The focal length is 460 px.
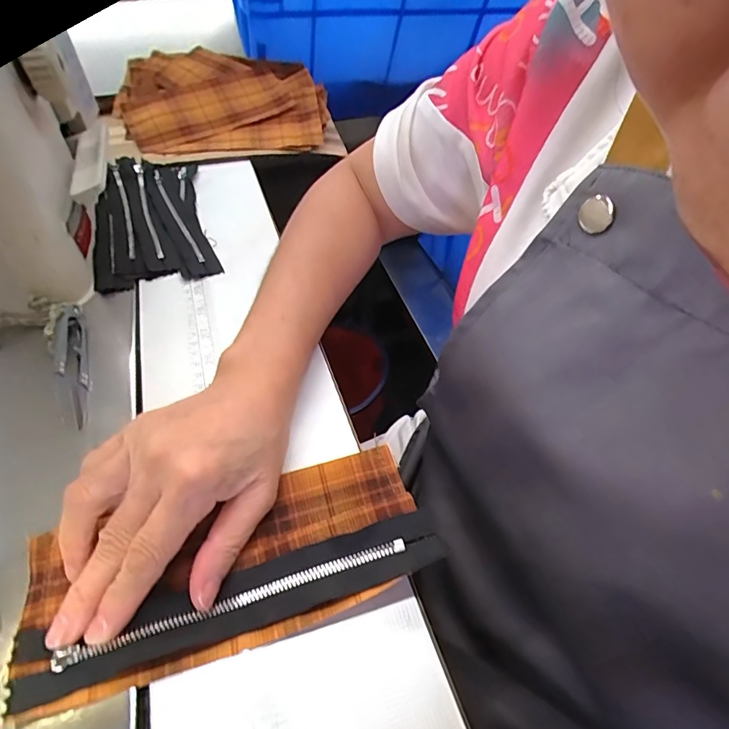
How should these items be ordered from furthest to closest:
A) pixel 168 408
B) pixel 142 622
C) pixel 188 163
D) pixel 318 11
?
pixel 318 11, pixel 188 163, pixel 168 408, pixel 142 622

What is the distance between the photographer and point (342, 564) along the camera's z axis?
0.702ft

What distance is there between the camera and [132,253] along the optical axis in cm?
38.5

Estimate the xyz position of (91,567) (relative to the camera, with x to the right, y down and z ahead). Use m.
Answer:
(-0.121, 0.090, 0.202)

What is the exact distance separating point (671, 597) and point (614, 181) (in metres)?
0.162

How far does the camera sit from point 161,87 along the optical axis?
1.834 feet

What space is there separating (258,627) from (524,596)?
0.508 ft

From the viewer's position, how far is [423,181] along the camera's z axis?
0.998ft

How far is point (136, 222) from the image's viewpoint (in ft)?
1.391

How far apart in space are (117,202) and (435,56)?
0.500 m

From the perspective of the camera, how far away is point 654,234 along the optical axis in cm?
17.2

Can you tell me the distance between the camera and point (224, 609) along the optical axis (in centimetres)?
20.9

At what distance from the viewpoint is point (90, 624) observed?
0.198 metres

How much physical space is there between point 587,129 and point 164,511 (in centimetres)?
26.1

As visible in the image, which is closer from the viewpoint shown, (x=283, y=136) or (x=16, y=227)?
(x=16, y=227)

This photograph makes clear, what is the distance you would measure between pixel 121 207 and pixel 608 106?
413mm

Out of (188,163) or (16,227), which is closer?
(16,227)

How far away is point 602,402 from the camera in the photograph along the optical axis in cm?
18.1

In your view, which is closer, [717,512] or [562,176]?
[717,512]

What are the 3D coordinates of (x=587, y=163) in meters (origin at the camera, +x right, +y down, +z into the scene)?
(0.103, -0.093, 0.211)

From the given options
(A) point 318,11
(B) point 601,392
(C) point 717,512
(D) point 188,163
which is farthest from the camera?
(A) point 318,11

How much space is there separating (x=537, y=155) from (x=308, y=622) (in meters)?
0.248

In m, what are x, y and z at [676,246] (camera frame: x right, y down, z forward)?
(0.113, -0.043, 0.166)
